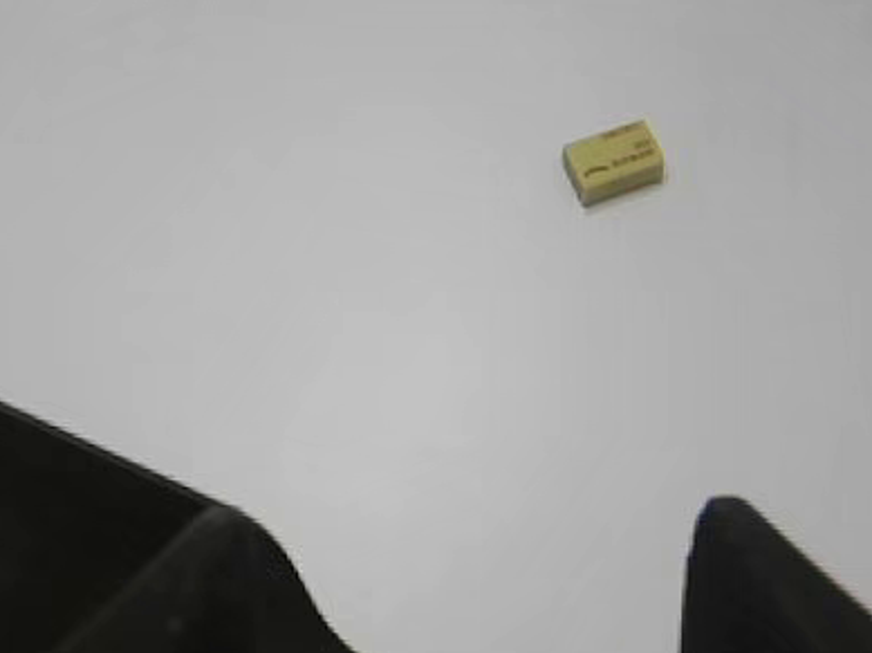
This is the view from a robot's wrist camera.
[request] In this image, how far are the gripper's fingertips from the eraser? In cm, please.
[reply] 28.7 centimeters
